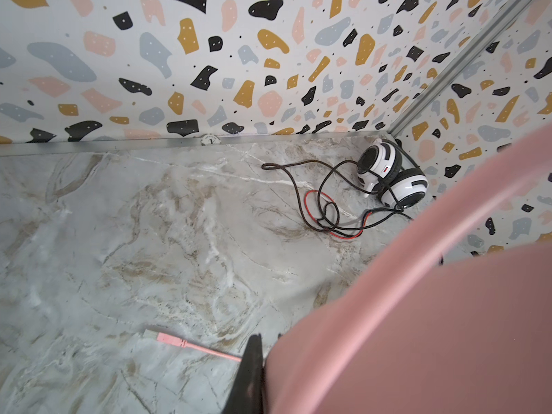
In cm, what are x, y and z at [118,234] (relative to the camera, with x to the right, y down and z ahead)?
(-21.3, 3.5, 31.2)

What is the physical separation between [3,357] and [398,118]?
94.2 cm

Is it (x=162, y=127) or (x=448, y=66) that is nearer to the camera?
(x=162, y=127)

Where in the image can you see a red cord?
(305, 200)

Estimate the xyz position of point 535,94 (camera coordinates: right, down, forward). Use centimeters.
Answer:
(57.9, -23.5, 54.1)

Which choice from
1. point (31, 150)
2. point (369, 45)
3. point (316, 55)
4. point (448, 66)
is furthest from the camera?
point (448, 66)

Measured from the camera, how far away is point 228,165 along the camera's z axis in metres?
0.440

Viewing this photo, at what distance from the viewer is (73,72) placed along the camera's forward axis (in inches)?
11.76

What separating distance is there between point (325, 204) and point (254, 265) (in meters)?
0.205

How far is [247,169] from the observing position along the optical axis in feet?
1.482

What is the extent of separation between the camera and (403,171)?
1.668 feet

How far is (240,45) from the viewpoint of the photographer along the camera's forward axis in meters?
0.364

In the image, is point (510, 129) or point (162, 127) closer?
point (162, 127)

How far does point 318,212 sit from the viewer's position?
1.555 ft

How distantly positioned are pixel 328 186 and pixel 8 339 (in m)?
0.513

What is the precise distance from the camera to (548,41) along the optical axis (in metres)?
0.517

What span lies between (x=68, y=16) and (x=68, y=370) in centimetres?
35.0

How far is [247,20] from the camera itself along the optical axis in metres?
0.341
